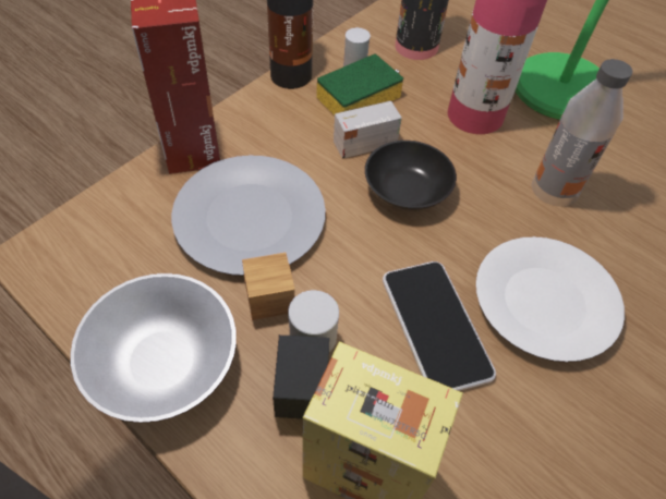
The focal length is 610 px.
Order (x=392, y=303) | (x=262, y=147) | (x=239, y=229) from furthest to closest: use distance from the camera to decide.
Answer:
(x=262, y=147) → (x=239, y=229) → (x=392, y=303)

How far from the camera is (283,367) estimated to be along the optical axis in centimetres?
55.1

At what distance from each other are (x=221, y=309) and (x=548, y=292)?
350mm

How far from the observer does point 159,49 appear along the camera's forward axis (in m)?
0.603

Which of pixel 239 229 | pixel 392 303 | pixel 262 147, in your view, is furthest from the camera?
pixel 262 147

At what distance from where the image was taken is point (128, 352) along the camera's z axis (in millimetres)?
600

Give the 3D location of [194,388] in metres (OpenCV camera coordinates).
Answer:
(-0.133, 0.133, 0.576)

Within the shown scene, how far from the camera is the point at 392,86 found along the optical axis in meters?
0.819

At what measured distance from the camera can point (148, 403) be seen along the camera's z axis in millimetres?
566

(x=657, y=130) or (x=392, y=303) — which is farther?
(x=657, y=130)

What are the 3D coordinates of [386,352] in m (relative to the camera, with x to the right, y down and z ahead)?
(0.054, 0.105, 0.619)

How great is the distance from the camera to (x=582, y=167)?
688mm

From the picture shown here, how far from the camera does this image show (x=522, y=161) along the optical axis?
0.785 metres

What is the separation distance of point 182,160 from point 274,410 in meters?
0.337

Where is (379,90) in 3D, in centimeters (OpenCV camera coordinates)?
(6.2, -21.1, 80.7)

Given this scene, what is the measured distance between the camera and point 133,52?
87.11 inches

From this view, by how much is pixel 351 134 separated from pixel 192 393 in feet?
1.194

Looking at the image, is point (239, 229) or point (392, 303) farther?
point (239, 229)

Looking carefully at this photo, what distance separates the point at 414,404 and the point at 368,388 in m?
0.034

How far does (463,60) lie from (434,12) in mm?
128

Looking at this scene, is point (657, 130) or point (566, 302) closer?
point (566, 302)

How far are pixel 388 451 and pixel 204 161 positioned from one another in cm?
45.8

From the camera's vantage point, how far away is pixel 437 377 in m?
0.597
